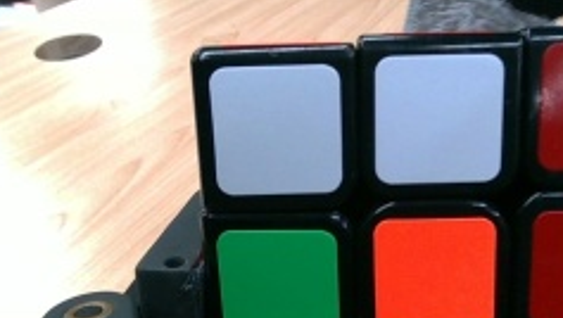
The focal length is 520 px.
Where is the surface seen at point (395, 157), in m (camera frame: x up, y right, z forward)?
(0.000, 0.015, 0.065)

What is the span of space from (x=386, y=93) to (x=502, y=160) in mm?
17

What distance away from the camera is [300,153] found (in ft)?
0.220

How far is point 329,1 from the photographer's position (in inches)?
18.93

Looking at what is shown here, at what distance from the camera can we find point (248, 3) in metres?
0.486

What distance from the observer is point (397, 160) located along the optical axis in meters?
0.065

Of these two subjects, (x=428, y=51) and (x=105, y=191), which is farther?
(x=105, y=191)

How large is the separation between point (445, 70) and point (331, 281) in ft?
0.101

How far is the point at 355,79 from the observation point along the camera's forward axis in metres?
0.065

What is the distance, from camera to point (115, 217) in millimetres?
261

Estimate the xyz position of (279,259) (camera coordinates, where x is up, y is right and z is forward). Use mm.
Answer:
(-13, 0, 68)

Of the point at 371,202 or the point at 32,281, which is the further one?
the point at 32,281

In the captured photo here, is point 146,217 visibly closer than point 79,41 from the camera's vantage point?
Yes

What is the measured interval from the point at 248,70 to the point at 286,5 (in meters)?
0.428

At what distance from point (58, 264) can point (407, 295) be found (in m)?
0.209

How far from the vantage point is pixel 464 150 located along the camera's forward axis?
0.063 metres

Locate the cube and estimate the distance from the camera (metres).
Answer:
(435, 252), 0.064 metres

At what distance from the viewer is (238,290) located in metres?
0.070
